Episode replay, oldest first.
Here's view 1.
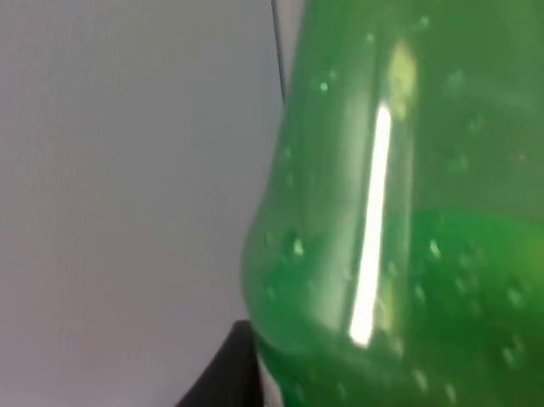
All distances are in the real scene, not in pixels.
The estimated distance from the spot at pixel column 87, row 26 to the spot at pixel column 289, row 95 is 96 mm.
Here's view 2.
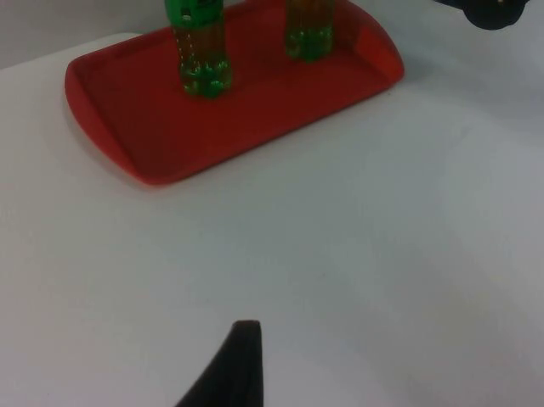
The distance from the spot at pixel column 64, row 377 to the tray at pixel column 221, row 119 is 314 mm.
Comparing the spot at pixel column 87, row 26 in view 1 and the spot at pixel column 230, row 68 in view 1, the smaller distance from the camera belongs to the spot at pixel column 87, row 26 in view 1.
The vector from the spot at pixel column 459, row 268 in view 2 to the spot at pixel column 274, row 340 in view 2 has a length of 176 mm.
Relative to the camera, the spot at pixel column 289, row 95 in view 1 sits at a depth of 256 mm.
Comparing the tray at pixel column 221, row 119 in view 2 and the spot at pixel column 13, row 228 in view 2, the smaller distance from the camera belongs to the spot at pixel column 13, row 228 in view 2.
